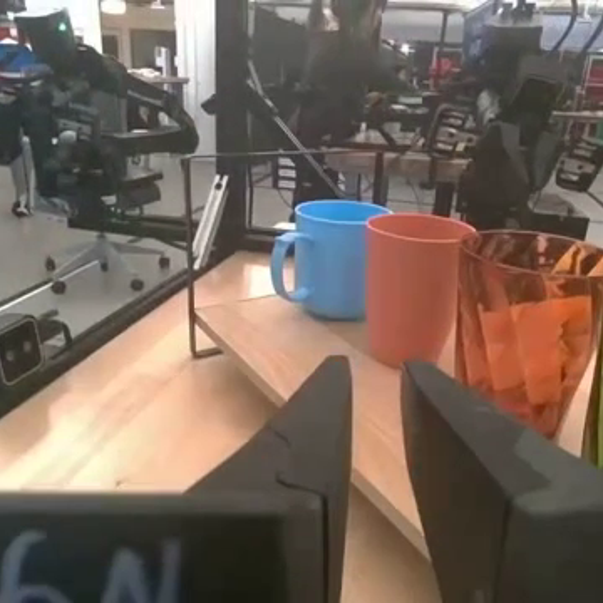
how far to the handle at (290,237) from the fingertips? 14.1 inches.
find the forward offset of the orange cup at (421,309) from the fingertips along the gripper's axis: 10.9 inches.
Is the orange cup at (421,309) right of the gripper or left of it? Right.
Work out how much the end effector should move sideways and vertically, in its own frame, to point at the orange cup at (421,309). Right by 2.6 inches and down by 3.5 inches.
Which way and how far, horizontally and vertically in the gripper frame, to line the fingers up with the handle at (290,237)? Left by 1.2 inches and down by 2.2 inches.
